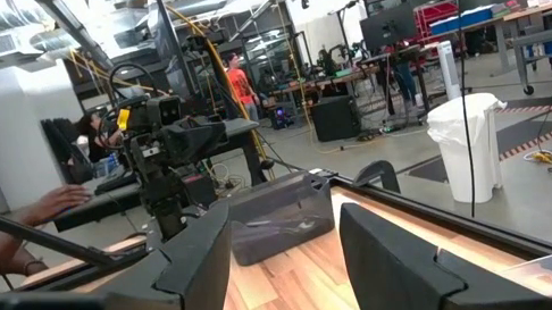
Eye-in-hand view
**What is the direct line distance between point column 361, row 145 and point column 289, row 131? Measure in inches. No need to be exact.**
Roughly 78in.

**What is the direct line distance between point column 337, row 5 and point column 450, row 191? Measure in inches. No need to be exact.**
Roughly 151in.

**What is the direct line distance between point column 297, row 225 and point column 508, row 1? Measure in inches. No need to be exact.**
Roughly 207in.

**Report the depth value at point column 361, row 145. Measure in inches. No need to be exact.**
Roughly 170in.

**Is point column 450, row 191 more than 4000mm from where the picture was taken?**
No.

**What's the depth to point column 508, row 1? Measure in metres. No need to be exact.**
Roughly 4.59m.

